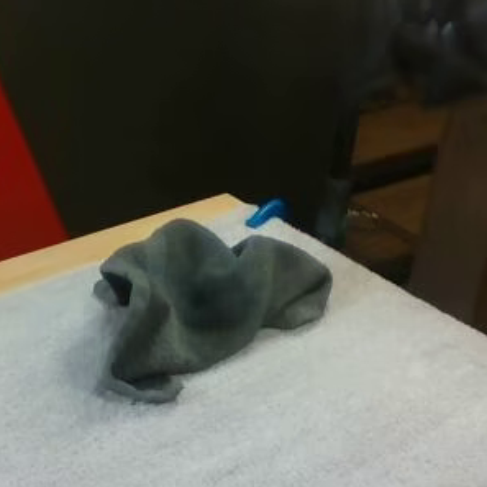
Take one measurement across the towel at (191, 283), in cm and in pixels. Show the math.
Physical span: about 10.7 cm
Edges: (161, 228), (231, 354)
Span in the image = sqrt((231 - 161)^2 + (354 - 228)^2) = 144 px
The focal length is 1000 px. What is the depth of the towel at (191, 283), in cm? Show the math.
Depth = focal length * physical span / span in the image = 1000 * 10.7 / 144 = 74.3 cm
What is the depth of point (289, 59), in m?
1.303
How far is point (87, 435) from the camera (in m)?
0.650
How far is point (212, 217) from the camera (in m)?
0.933
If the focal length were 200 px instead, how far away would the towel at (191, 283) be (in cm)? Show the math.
Depth = focal length * physical span / span in the image = 200 * 10.7 / 144 = 14.9 cm
